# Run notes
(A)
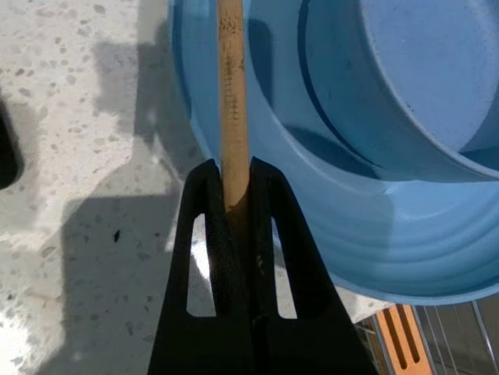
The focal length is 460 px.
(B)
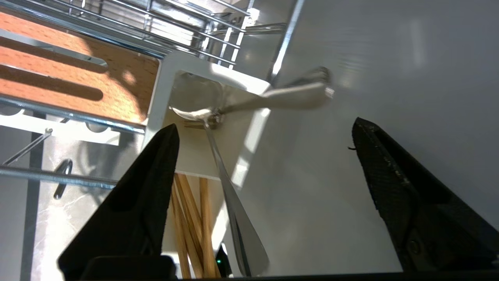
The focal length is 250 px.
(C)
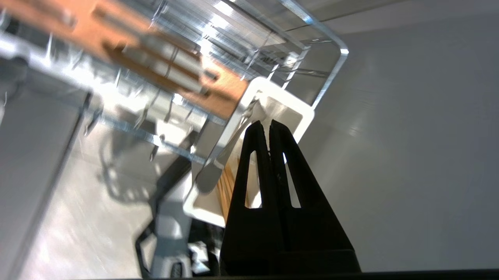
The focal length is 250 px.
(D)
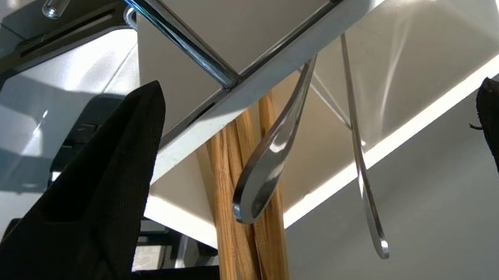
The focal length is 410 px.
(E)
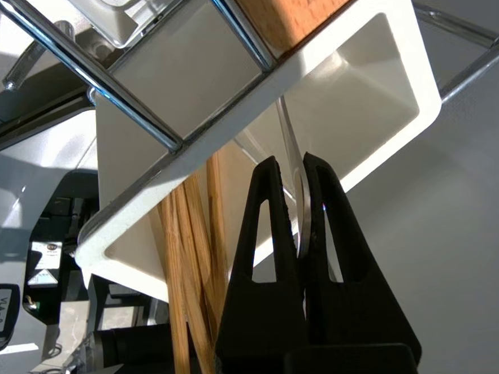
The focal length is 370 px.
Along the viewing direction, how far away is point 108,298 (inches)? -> 25.7 inches.
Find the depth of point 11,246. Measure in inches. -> 20.1 inches.
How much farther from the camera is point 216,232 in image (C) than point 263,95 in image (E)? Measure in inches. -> 24.0 inches.
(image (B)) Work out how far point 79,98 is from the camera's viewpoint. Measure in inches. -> 7.9 inches.
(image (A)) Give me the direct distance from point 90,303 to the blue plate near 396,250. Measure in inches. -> 5.0 inches.
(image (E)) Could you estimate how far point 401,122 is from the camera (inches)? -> 6.8 inches.
